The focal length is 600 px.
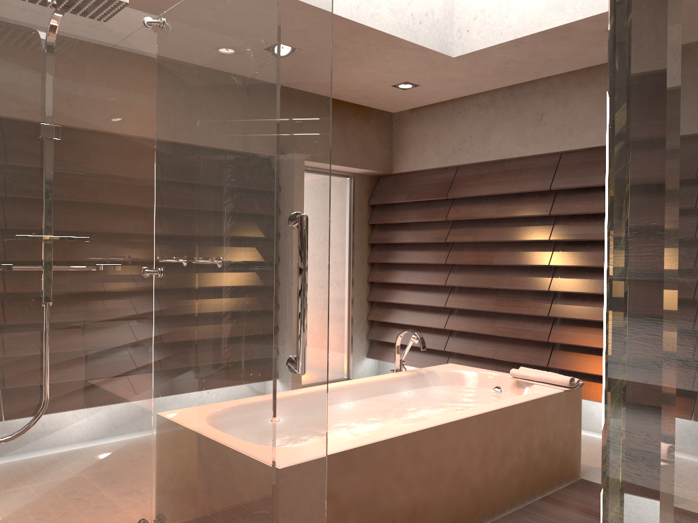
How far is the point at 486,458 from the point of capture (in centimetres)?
270

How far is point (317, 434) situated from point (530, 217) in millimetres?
3586

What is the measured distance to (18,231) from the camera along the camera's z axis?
1.37m

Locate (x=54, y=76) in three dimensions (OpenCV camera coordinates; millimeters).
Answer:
(-675, -425, 1388)

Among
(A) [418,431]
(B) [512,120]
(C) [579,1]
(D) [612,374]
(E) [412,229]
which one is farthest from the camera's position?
(E) [412,229]

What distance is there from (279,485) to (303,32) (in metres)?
1.17

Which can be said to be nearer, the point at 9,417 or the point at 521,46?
the point at 9,417

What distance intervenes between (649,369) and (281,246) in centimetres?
139

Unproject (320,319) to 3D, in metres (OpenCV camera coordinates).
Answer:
(-0.08, 0.15, 1.57)

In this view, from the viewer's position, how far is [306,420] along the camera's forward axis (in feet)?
5.14

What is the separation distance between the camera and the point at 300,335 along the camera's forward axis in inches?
58.1

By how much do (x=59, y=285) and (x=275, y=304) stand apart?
50cm

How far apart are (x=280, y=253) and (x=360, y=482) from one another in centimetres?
107

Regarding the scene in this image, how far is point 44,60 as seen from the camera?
138 cm

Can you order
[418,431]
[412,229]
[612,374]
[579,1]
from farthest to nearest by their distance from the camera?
[412,229], [579,1], [418,431], [612,374]

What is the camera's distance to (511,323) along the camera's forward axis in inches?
189

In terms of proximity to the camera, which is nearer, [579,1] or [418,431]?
[418,431]

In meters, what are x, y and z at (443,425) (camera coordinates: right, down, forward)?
(0.39, 0.68, 2.50)

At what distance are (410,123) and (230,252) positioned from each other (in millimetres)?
4424

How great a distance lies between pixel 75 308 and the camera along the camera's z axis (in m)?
1.40

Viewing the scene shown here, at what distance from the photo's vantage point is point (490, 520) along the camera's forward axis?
2729 mm

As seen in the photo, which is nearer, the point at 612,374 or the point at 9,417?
the point at 612,374

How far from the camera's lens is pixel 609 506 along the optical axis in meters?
0.19
